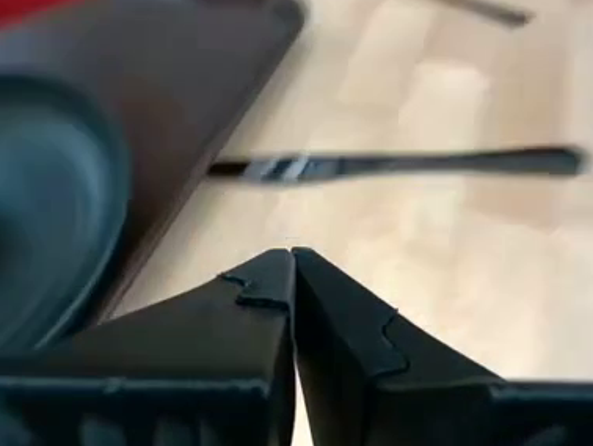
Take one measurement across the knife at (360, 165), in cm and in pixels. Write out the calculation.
True size ≈ 22.4 cm
Edge pixels: (209, 170), (585, 160)
Apparent size = √((585 - 209)² + (170 - 160)²) = 376 px
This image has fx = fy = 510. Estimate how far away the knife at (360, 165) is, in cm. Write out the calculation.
Distance from the camera = focal length · true size / apparent size = 510 · 22.4 / 376 = 30.4 cm
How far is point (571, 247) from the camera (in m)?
0.261
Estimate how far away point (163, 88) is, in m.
0.370
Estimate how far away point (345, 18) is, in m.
0.420
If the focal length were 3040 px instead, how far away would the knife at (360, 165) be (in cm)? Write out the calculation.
Distance from the camera = focal length · true size / apparent size = 3040 · 22.4 / 376 = 181.1 cm
